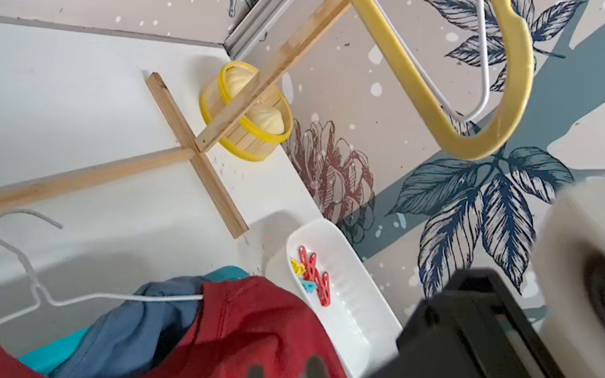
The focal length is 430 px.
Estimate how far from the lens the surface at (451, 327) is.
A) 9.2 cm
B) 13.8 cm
B
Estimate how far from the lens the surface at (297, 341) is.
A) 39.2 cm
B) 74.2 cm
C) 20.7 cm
A
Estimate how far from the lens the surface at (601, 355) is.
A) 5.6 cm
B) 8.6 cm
B
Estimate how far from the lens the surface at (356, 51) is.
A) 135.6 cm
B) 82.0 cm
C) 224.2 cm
B
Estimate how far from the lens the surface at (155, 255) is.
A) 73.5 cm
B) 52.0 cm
B
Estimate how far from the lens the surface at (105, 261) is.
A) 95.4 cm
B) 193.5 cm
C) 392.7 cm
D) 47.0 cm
D
